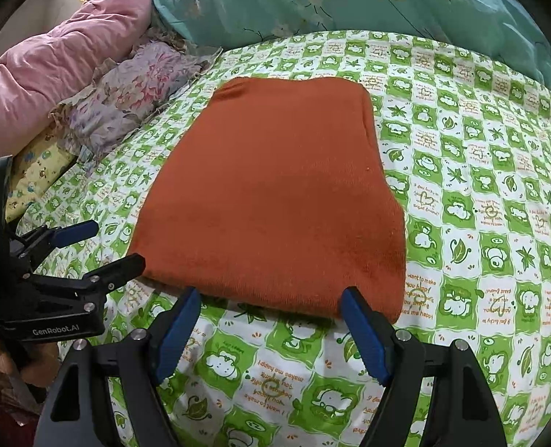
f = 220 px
the point at [385, 56]/the point at [284, 146] closer to camera:
The point at [284, 146].
the point at [395, 344] vs the point at [218, 91] farther:
The point at [218, 91].
depth to the point at [342, 224]:
0.142m.
camera proximity the point at [423, 117] vs the point at [324, 125]:
The point at [324, 125].
